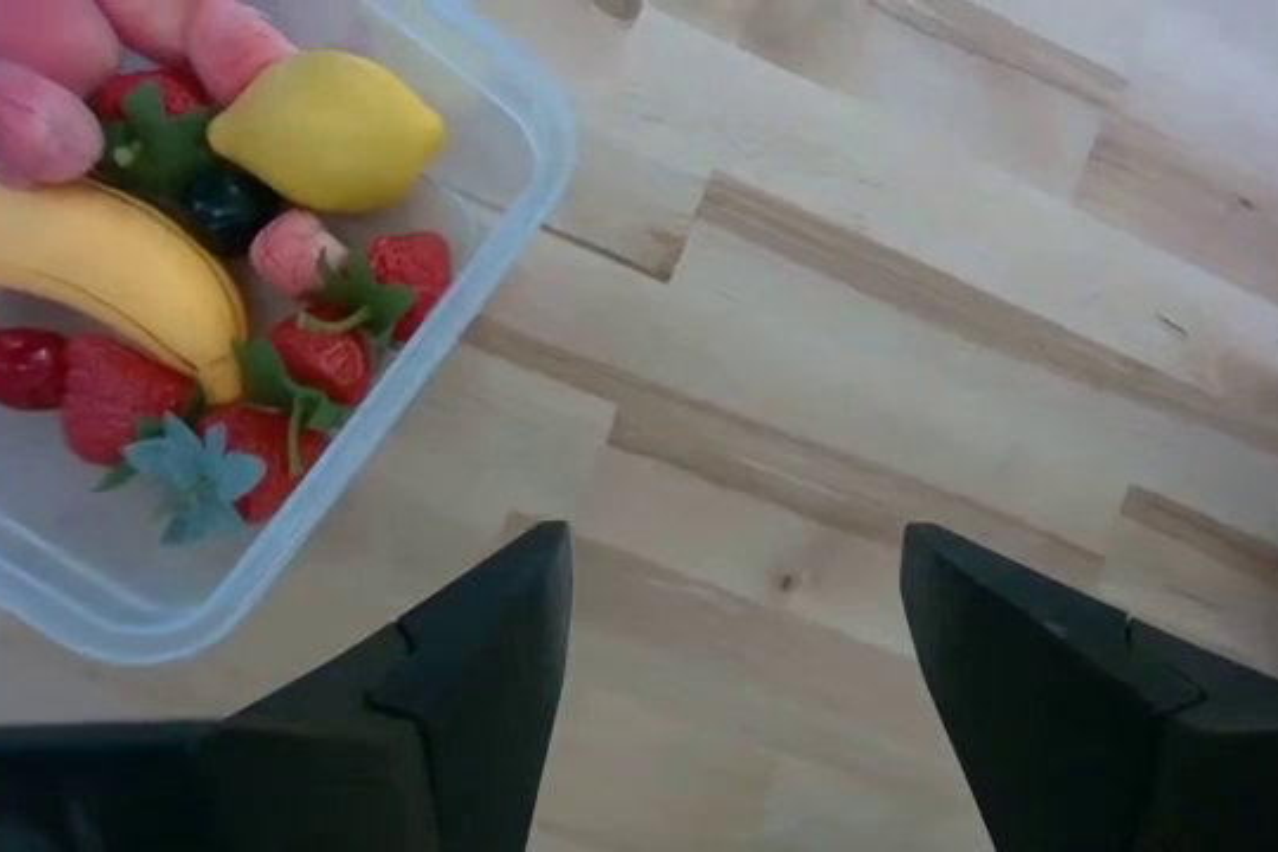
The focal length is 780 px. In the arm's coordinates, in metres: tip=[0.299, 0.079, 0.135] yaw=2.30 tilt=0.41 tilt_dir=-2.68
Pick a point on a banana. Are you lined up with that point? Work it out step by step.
Banana: at (69, 244)
Where the gripper would land: (669, 497)
Error right in the picture ≈ -0.160 m
Error up in the picture ≈ 0.068 m
Picture right, in the arm's axes = (cos(yaw), sin(yaw)) = (cos(2.30), sin(2.30)) = (-0.666, 0.746)
Picture up, in the arm's axes = (-sin(yaw), cos(yaw)) = (-0.746, -0.666)
Move = error right × picture right + error up × picture up = -0.160 × (-0.666, 0.746) + 0.068 × (-0.746, -0.666) = (0.056, -0.165) m
Goal = tip + move = (0.299, 0.079) + (0.056, -0.165) = (0.355, -0.086) m
Distance to move = √(0.056² + (-0.165)²) = 0.174 m
Lined up (within 0.02 m)? 0.174 ≥ 0.02, so no
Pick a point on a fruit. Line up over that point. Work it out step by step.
Fruit: at (327, 128)
Where the gripper would land: (669, 497)
Error right in the picture ≈ -0.096 m
Error up in the picture ≈ 0.102 m
Picture right, in the arm's axes = (cos(yaw), sin(yaw)) = (cos(2.30), sin(2.30)) = (-0.666, 0.746)
Picture up, in the arm's axes = (-sin(yaw), cos(yaw)) = (-0.746, -0.666)
Move = error right × picture right + error up × picture up = -0.096 × (-0.666, 0.746) + 0.102 × (-0.746, -0.666) = (-0.012, -0.140) m
Goal = tip + move = (0.299, 0.079) + (-0.012, -0.140) = (0.287, -0.061) m
Distance to move = √((-0.012)² + (-0.140)²) = 0.141 m
Lined up before the move (within 0.02 m)? 0.141 ≥ 0.02, so no
